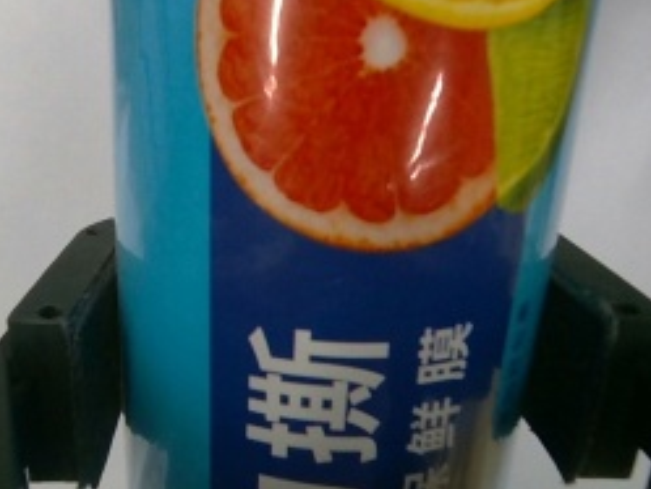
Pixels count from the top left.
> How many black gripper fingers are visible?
Two
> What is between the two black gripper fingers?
A blue package with fruit pictures
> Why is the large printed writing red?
It isn't red; it's white.
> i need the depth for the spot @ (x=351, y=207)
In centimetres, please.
5.7cm.
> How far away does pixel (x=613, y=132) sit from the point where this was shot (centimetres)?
It's roughly 21.6cm from the lens.
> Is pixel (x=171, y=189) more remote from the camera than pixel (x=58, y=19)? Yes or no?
no
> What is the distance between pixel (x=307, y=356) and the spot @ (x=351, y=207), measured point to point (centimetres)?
Approximately 1.7cm.
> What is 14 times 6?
84
